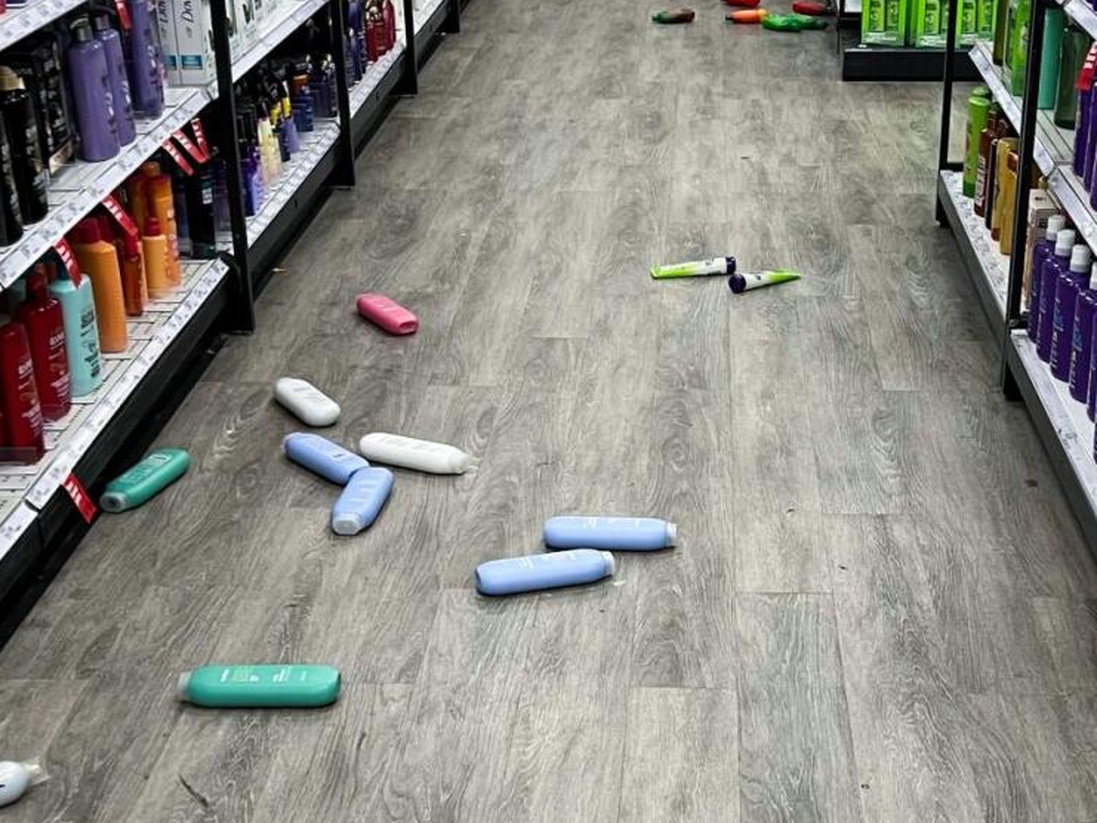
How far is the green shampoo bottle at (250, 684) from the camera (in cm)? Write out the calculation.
Edges: (181, 686), (341, 686)
Physical span: about 27.6 cm
Span in pixels = 341 - 181 = 160 px
Focal length: about 1750 px
Distance from the camera = focal length * physical span / span in pixels = 1750 * 27.6 / 160 = 301.9 cm
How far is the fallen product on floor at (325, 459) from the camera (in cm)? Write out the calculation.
Edges: (285, 437), (354, 475)
Physical span: about 17.7 cm
Span in pixels = sqrt((354 - 285)^2 + (475 - 437)^2) = 79 px
Distance from the camera = focal length * physical span / span in pixels = 1750 * 17.7 / 79 = 392.1 cm
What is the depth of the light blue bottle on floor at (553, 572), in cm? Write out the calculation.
Edges: (475, 582), (615, 562)
Physical span: about 27.6 cm
Span in pixels = sqrt((615 - 475)^2 + (582 - 562)^2) = 141 px
Distance from the camera = focal length * physical span / span in pixels = 1750 * 27.6 / 141 = 342.6 cm
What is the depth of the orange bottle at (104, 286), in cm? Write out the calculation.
Edges: (86, 218), (123, 352)
Physical span: about 30.8 cm
Span in pixels = sqrt((123 - 86)^2 + (352 - 218)^2) = 139 px
Distance from the camera = focal length * physical span / span in pixels = 1750 * 30.8 / 139 = 387.8 cm
